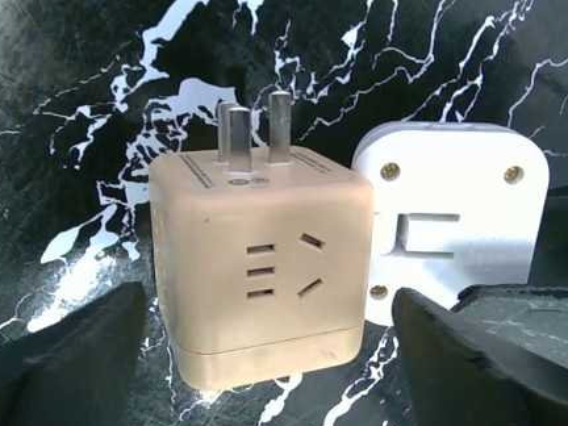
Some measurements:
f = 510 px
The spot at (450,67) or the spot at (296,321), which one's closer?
spot at (296,321)
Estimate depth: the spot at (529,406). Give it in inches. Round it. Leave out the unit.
3
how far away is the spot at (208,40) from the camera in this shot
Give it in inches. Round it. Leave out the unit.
6
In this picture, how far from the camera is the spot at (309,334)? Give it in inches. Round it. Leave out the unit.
6
